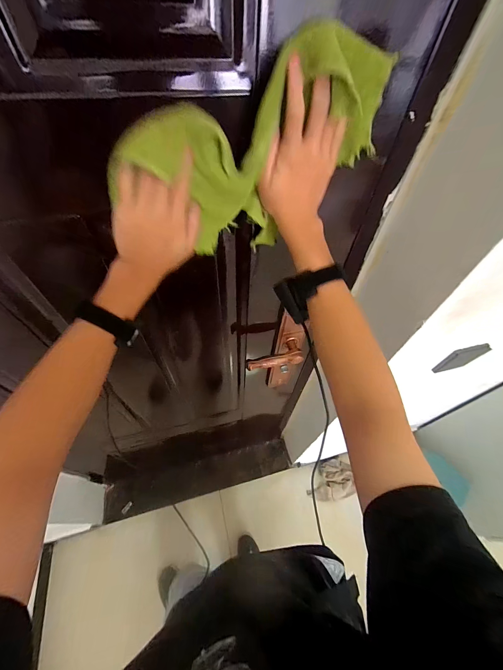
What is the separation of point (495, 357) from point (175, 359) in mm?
1308

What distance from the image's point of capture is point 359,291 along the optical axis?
21.26 inches

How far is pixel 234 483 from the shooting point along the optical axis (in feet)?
4.702

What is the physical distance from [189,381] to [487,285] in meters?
1.334

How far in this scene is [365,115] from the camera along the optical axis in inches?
11.33

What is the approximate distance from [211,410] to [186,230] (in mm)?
1103

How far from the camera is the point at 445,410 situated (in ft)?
4.124

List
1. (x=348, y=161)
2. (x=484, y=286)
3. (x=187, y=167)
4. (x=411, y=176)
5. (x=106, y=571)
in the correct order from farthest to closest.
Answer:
(x=106, y=571), (x=484, y=286), (x=411, y=176), (x=348, y=161), (x=187, y=167)

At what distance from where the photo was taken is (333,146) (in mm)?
299

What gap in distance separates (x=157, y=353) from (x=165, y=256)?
3.281 feet

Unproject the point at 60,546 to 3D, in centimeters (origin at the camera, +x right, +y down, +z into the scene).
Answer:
(-85.0, 94.2, 117.0)

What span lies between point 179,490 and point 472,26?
172.4 centimetres

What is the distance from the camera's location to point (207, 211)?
0.334 meters

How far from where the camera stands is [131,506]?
4.303ft

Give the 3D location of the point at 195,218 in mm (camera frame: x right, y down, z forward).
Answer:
(-71, -147, 333)

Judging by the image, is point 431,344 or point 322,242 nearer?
point 322,242

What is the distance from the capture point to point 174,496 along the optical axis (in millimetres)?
1398

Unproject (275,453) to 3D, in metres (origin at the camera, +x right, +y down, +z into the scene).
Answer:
(0.133, 0.646, 1.434)

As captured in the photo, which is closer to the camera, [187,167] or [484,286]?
[187,167]

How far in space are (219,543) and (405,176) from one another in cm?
153.8

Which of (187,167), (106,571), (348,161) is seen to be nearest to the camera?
(187,167)

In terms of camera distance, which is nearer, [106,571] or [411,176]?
[411,176]

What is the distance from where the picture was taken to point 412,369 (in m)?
1.403
